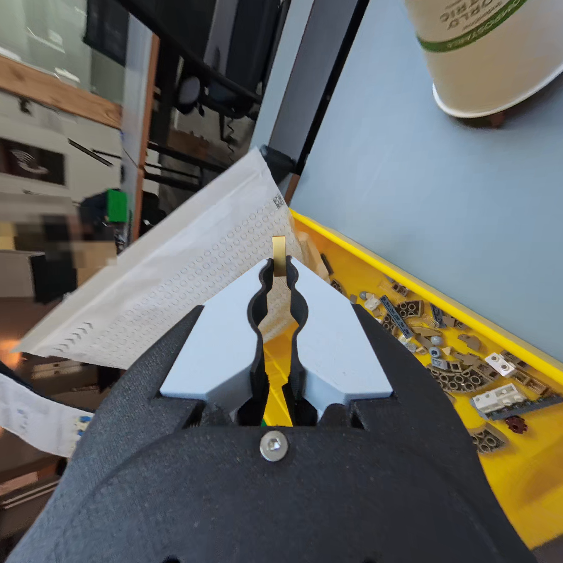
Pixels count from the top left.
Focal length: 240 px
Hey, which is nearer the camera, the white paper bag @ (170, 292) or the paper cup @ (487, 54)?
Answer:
The paper cup
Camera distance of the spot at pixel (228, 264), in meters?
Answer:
About 0.227 m
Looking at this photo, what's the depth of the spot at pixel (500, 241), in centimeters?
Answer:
About 19.3 cm
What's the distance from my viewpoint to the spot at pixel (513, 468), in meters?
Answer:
About 0.184 m
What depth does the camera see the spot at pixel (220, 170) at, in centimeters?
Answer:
About 184.2 cm
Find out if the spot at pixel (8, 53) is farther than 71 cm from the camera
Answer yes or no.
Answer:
Yes
